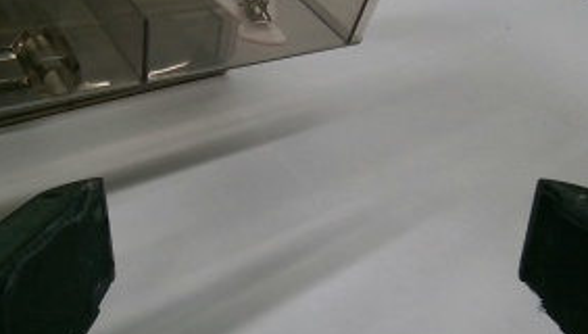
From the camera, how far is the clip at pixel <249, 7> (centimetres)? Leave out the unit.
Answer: 12.0
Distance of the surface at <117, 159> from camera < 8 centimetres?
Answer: No.
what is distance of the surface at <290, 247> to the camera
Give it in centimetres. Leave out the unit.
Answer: 17.1
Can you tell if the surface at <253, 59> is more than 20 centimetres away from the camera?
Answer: No.
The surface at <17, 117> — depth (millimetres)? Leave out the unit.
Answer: 182
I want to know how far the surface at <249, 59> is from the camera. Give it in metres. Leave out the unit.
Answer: 0.135
